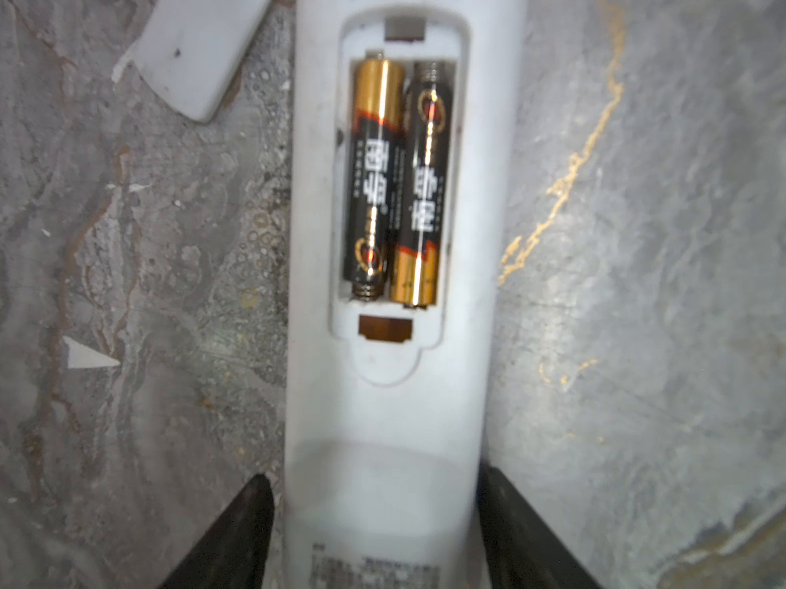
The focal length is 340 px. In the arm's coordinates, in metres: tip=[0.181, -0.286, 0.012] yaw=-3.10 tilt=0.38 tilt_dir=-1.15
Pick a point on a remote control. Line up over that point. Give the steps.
Remote control: at (393, 404)
Spot straight below the gripper: (371, 493)
Error right in the image ≈ 0.006 m
Error up in the image ≈ 0.032 m
Image right, in the arm's axes = (cos(yaw), sin(yaw)) = (cos(-3.10), sin(-3.10)) = (-0.999, -0.042)
Image up, in the arm's axes = (-sin(yaw), cos(yaw)) = (0.042, -0.999)
Move = error right × image right + error up × image up = 0.006 × (-0.999, -0.042) + 0.032 × (0.042, -0.999) = (-0.005, -0.032) m
Target = tip + move = (0.181, -0.286) + (-0.005, -0.032) = (0.176, -0.318) m
Length of the move = √((-0.005)² + (-0.032)²) = 0.032 m
Lined up already (within 0.02 m)? 0.032 ≥ 0.02, so no
